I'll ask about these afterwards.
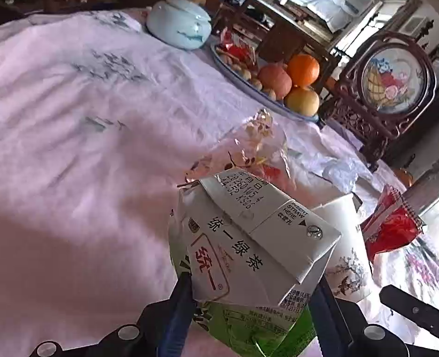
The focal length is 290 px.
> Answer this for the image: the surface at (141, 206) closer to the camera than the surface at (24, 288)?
no
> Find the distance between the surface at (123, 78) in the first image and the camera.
around 32.1 centimetres
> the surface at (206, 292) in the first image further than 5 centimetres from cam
yes
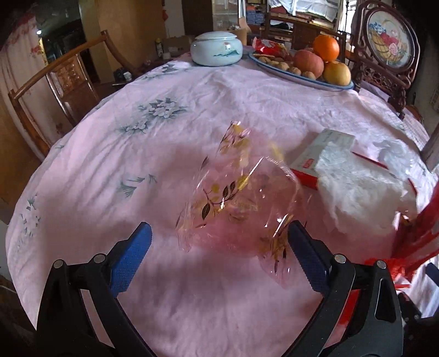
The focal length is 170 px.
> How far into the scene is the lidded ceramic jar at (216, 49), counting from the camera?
around 31.6 centimetres
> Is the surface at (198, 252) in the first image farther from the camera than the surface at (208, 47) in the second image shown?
no
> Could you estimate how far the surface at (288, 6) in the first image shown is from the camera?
around 416.1 centimetres
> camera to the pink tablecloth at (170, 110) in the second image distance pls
around 23.0 centimetres
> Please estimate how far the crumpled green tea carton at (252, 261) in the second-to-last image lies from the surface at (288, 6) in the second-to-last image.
around 515.7 centimetres
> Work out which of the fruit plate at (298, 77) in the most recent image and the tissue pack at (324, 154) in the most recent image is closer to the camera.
the tissue pack
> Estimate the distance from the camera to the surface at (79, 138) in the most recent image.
around 18.5 centimetres
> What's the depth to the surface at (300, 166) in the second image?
around 13.9 centimetres
